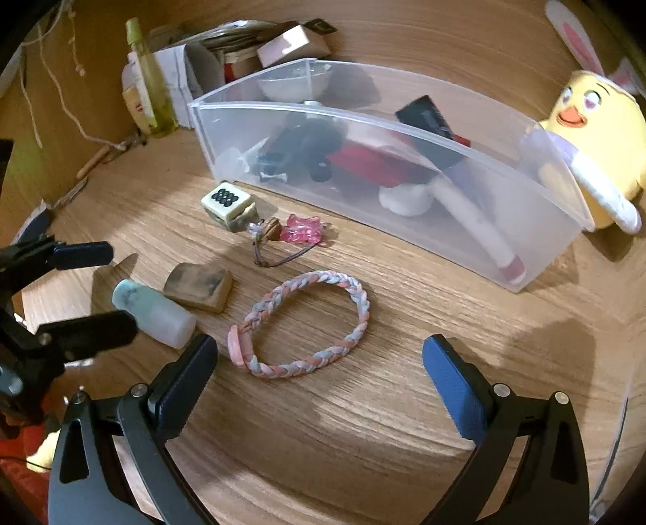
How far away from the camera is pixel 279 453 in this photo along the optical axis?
0.290 feet

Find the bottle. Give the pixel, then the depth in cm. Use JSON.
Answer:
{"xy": [153, 313], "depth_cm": 11.5}

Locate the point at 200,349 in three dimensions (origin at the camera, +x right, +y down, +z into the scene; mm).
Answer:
(-50, 34, 95)

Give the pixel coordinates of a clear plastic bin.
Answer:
[565,210]

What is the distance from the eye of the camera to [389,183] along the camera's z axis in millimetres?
122

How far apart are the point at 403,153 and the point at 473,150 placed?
0.033 meters

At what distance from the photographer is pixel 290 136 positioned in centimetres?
12.8

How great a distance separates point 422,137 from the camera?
89 mm

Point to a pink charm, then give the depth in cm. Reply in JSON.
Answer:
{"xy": [303, 230], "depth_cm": 15.5}

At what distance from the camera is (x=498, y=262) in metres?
0.117

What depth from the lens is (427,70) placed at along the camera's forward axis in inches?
8.95

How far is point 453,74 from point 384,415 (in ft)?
1.212

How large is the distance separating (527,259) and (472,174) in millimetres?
61

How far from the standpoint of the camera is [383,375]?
10.7cm

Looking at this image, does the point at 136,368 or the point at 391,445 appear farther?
the point at 136,368

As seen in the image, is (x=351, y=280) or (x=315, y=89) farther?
(x=315, y=89)

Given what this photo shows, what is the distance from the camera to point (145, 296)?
120 mm

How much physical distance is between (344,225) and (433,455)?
0.473ft

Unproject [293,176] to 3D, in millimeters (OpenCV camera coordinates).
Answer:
(-16, -61, 157)

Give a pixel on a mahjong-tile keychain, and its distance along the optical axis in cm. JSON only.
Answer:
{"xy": [227, 201], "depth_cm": 15.9}

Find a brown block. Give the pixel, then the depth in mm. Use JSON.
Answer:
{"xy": [198, 286], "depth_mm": 128}

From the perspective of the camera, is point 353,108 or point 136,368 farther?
point 353,108
